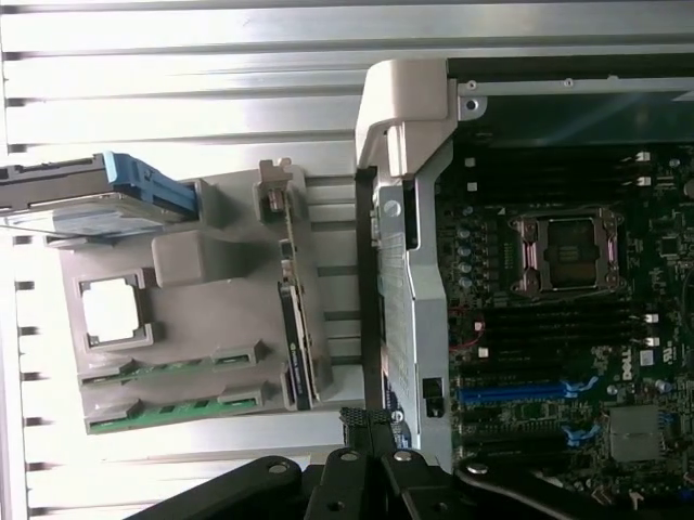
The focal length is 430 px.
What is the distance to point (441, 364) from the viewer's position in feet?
0.692

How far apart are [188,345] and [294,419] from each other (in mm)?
114

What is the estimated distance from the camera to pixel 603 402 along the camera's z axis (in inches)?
14.49

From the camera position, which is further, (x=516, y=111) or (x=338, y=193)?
(x=338, y=193)

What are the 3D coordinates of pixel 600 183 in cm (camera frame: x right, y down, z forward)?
(21.8, -7.0, 36.3)

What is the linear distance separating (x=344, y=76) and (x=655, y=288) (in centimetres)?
33.1

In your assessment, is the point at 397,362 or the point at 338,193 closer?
the point at 397,362

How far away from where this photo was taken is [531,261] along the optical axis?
35.8 centimetres

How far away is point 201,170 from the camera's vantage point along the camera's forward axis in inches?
14.74

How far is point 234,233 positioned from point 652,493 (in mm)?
430

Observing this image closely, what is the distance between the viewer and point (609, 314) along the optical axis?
36.4cm

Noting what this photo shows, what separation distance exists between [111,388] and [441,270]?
11.86 inches

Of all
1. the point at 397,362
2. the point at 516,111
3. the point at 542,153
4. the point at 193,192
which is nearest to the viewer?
the point at 516,111

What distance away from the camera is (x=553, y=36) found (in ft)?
1.261

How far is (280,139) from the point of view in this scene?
1.236 ft

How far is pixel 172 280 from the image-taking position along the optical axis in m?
0.231

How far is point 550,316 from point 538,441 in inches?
4.25

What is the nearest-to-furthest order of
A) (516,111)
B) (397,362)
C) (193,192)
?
(516,111)
(397,362)
(193,192)

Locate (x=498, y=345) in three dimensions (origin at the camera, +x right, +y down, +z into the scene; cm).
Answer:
(12.9, 6.8, 36.1)

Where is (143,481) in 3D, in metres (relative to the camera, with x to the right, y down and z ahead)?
(-0.179, 0.192, 0.374)

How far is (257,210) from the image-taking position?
13.04 inches

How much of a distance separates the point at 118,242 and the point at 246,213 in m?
0.112
